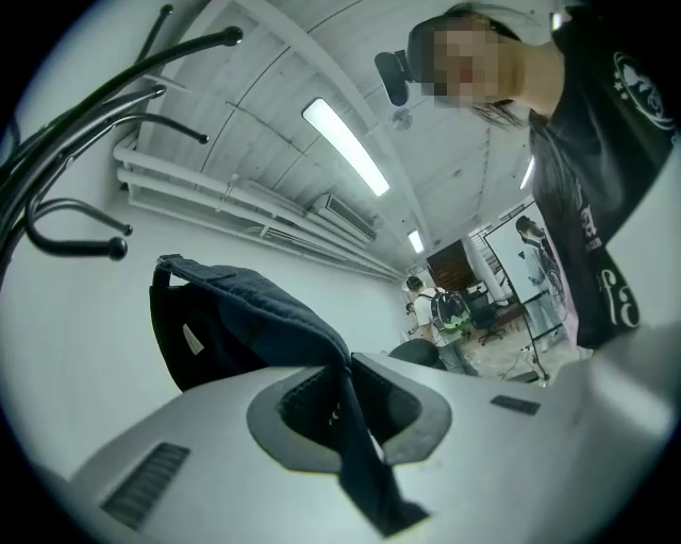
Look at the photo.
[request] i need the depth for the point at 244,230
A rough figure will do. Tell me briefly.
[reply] Roughly 5 ft from the viewpoint.
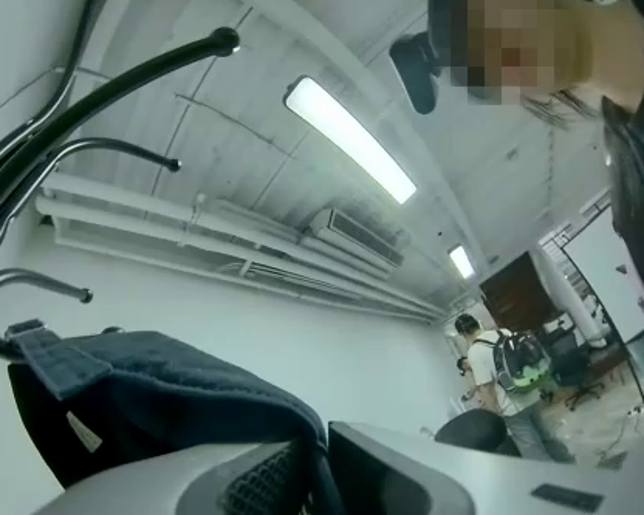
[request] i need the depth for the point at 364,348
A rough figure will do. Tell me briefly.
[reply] Roughly 8 ft from the viewpoint.
